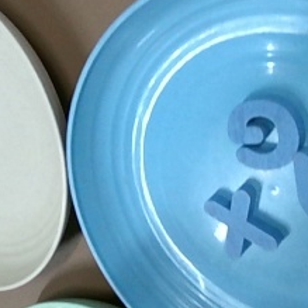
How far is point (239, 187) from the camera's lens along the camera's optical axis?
0.814 feet

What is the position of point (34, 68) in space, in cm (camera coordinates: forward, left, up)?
(26.5, 5.8, 4.2)

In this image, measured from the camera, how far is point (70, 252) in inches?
12.97

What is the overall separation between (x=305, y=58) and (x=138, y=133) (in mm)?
90

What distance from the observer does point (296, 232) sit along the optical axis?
9.50 inches

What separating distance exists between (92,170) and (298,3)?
12.8 cm

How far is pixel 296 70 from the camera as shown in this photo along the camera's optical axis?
0.708ft

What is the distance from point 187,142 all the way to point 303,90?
2.41 inches

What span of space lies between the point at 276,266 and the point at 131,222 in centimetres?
7.5

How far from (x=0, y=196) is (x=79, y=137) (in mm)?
105

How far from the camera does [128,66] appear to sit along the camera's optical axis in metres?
0.246

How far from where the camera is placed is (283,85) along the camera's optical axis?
221 mm

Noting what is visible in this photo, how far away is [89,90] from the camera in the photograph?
25.0cm

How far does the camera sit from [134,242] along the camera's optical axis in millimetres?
282

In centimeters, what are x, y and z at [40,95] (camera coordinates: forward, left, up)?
(29.4, 6.2, 3.2)

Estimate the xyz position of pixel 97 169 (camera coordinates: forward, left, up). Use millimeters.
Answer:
(272, 28, -7)

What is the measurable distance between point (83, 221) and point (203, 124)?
0.259ft

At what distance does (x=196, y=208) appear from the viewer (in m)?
0.265
